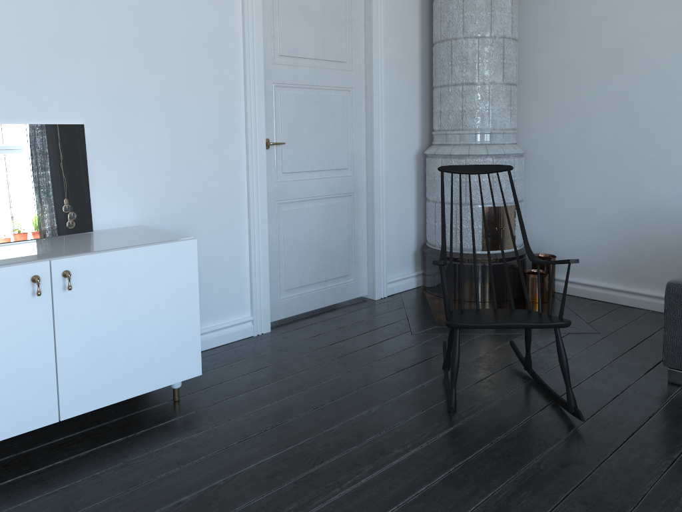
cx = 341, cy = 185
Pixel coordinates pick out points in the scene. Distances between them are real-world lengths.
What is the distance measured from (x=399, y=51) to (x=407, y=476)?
9.78 feet

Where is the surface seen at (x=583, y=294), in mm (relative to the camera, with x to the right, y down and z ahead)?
(1714, 764, 4142)

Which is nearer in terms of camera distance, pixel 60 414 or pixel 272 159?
pixel 60 414

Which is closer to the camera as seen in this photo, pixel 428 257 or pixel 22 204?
pixel 22 204

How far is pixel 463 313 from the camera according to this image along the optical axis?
2706mm

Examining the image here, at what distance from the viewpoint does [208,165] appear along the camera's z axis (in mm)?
3210

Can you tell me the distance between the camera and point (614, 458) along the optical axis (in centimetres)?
211

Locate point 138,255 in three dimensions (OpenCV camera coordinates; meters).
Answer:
(-0.82, 0.28, 2.37)

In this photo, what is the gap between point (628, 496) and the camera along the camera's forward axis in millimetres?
1885

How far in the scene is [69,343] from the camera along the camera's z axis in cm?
220

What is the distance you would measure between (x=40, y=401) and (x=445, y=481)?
4.83 feet

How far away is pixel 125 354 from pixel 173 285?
327 mm

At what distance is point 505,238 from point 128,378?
2.68m

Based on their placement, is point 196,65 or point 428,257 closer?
point 196,65

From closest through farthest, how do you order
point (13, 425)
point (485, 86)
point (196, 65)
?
1. point (13, 425)
2. point (196, 65)
3. point (485, 86)

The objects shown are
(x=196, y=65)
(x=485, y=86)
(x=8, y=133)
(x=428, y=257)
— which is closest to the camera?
(x=8, y=133)

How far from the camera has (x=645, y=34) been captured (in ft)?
12.3

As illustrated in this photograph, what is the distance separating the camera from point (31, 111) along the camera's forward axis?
2.58 meters

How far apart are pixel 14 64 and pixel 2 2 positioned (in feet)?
0.85

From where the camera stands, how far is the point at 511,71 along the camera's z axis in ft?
13.4

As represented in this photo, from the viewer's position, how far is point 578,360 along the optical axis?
119 inches

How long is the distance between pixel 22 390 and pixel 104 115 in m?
1.28

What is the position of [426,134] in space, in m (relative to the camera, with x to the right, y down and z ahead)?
(0.66, -0.40, 4.51)
